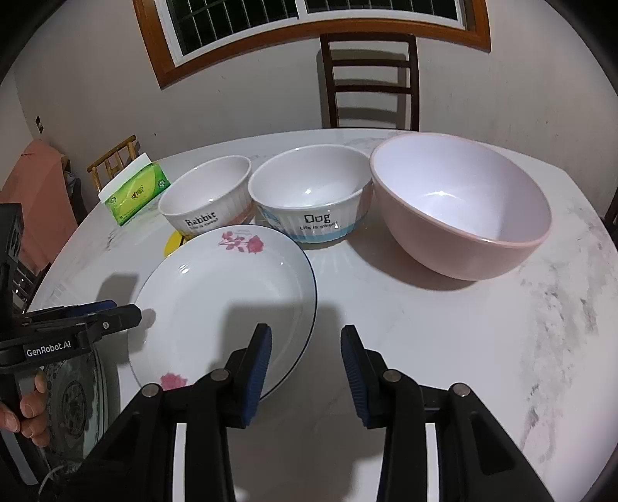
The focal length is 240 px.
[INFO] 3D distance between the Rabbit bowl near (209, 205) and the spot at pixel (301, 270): 0.10 m
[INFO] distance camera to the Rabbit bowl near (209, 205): 0.20 m
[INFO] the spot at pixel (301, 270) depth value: 0.18 m
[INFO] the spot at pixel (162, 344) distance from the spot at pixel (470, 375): 0.25 m
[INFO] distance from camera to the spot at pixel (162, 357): 0.17 m
